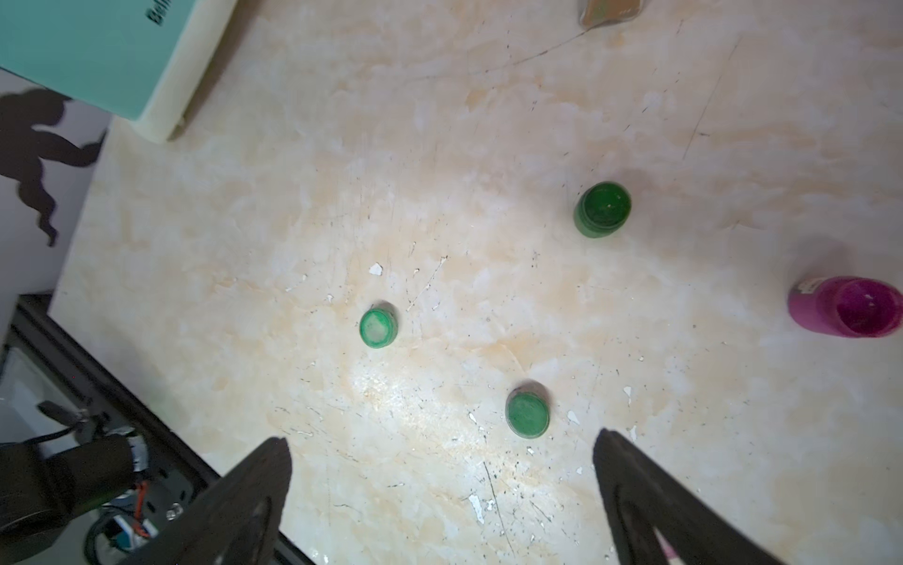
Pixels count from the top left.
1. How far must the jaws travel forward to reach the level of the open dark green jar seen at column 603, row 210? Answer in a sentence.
The gripper's remaining advance to be level with the open dark green jar seen at column 603, row 210 is 5.7in.
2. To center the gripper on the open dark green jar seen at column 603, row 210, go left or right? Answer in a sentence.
To reach the open dark green jar seen at column 603, row 210, the hand has to go right.
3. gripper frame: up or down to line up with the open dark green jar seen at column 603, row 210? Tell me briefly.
You'd move up.
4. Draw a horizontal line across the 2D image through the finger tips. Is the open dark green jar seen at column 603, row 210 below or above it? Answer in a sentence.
The open dark green jar seen at column 603, row 210 appears above the finger tips in the 2D image.
